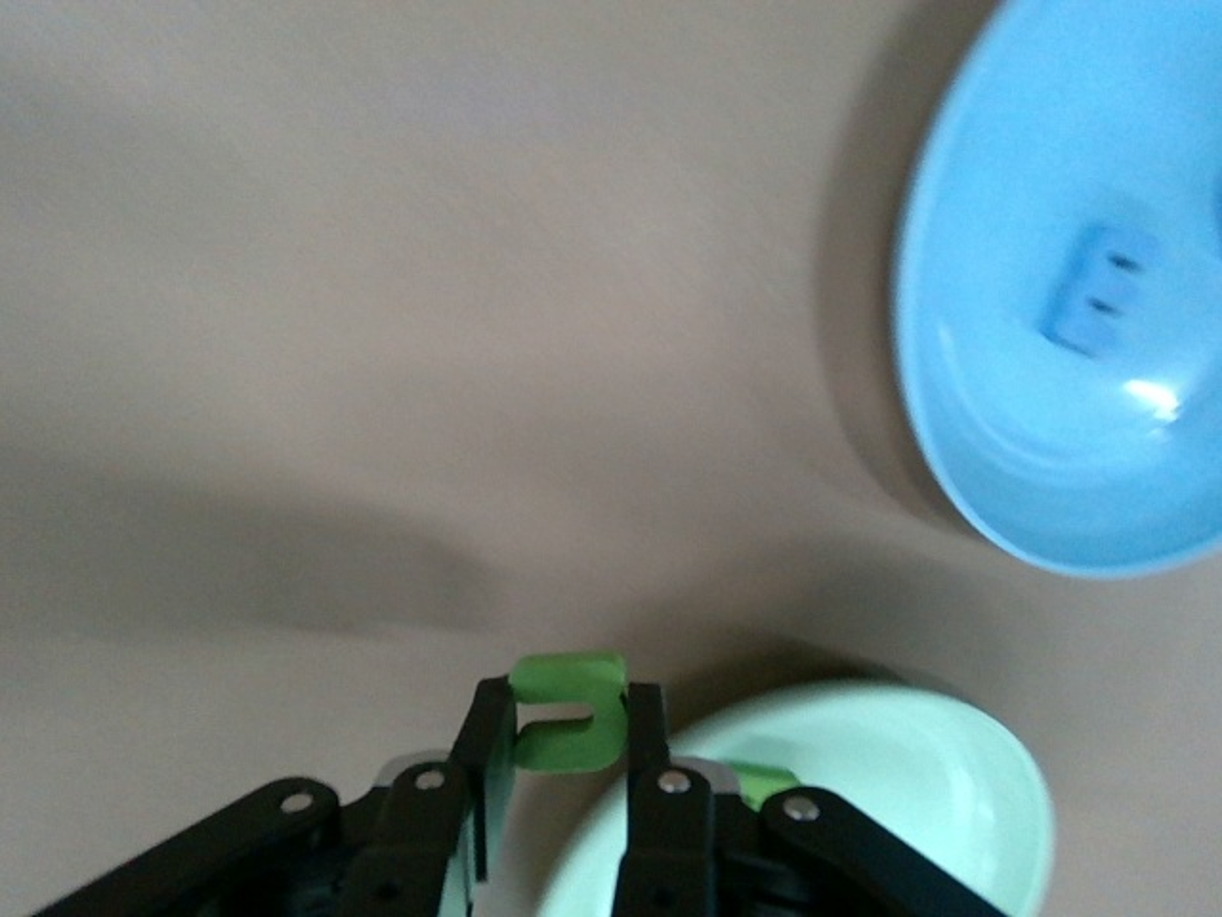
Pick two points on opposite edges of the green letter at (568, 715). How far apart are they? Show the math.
Actual span ≈ 2.6 cm
Edges: (568, 654), (568, 772)
Apparent span = 772 - 654 = 118 px
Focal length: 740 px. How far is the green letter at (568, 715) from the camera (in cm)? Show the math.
Distance from the camera = focal length × actual span / apparent span = 740 × 2.6 / 118 = 16.3 cm
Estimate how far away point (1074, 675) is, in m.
0.285
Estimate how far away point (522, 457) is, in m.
0.203
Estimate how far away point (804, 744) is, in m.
0.252
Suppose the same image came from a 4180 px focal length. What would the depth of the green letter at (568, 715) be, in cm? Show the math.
Distance from the camera = focal length × actual span / apparent span = 4180 × 2.6 / 118 = 92.1 cm
